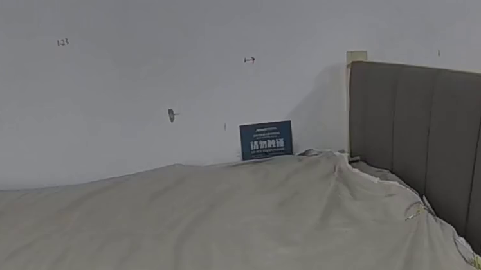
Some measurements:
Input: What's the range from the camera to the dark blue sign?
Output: 124.9 cm.
